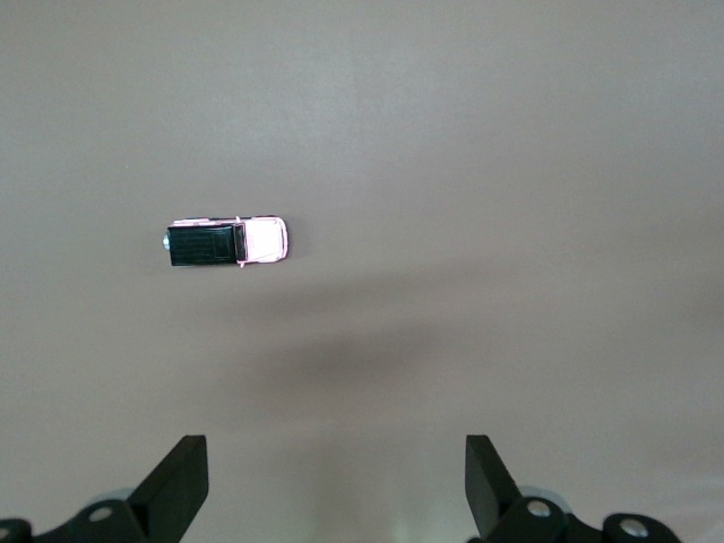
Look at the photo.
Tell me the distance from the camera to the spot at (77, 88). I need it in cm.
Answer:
46.7cm
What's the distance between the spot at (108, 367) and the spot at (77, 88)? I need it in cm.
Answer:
32.1cm
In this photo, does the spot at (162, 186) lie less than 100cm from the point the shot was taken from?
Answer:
Yep
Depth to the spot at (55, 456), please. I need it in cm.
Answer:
55.8cm
